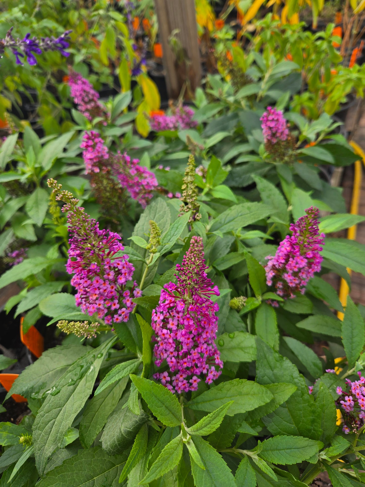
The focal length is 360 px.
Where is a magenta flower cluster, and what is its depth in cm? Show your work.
Location: (187, 326)
Edges: (182, 391), (192, 236)
Span in the image = √((192 - 182)² + (391 - 236)²) = 155 px
Physical span ≈ 9.8 cm
Distance = focal length × physical span / span in the image = 360 × 9.8 / 155 = 22.8 cm
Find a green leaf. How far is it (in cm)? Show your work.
Location: (65, 402)
Edges: (37, 469), (113, 336)
Span in the image = √((113 - 37)² + (469 - 336)²) = 153 px
Physical span ≈ 10.4 cm
Distance = focal length × physical span / span in the image = 360 × 10.4 / 153 = 24.5 cm
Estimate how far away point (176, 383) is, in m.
0.239
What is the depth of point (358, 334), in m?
0.275
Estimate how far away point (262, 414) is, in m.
0.238
